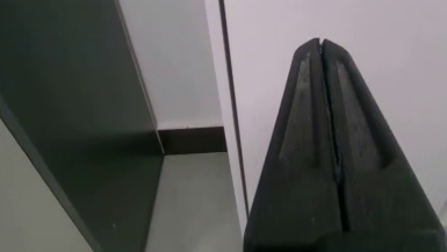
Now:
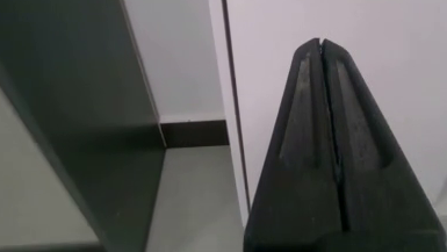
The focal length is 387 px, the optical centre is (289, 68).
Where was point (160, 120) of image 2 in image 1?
[158, 127]
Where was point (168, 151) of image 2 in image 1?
[166, 158]
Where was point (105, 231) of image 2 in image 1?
[100, 243]
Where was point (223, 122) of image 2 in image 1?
[221, 128]
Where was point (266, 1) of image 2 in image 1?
[268, 11]
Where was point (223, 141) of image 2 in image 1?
[221, 147]
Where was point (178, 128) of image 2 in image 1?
[176, 135]
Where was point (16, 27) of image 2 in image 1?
[8, 35]
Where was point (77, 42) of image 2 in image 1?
[72, 49]
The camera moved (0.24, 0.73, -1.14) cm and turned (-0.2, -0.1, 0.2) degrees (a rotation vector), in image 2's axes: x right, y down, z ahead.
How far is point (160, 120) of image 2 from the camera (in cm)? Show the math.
Same point in image 1: (158, 127)
Lens distortion: small
Without the rotation = (158, 127) rotated by (0.2, 0.1, -0.2) degrees = (159, 126)
Disparity in y = 126 - 120 = 6 px, too small to triangulate
Estimated depth ≈ 69.1 cm
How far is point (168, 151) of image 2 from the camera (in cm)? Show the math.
Same point in image 1: (166, 158)
Lens distortion: small
Without the rotation = (166, 158) rotated by (0.2, 0.1, -0.2) degrees = (167, 157)
Disparity in y = 157 - 151 = 6 px, too small to triangulate
Estimated depth ≈ 73.0 cm
